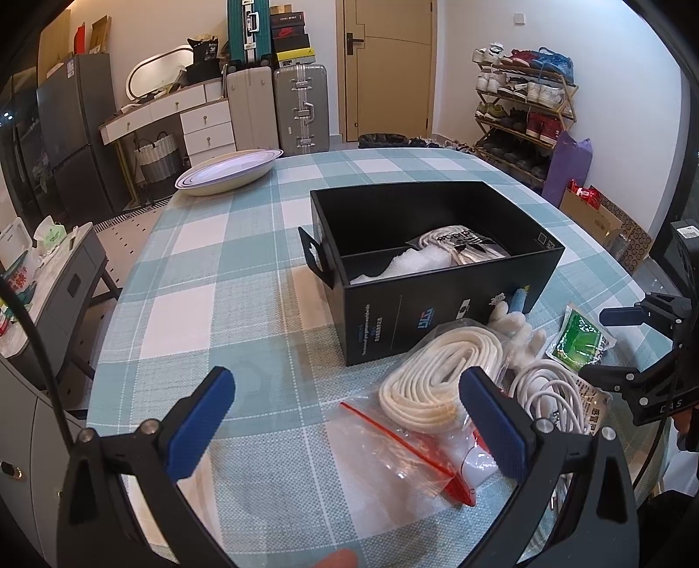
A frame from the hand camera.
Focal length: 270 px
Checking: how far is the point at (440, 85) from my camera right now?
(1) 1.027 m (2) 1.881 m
2
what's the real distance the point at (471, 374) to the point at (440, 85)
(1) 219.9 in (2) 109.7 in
2
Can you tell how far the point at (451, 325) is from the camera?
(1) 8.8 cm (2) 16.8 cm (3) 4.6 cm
2
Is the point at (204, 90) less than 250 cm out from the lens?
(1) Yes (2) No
1
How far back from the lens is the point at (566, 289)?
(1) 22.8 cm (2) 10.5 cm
1
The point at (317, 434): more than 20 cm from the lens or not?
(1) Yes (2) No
2
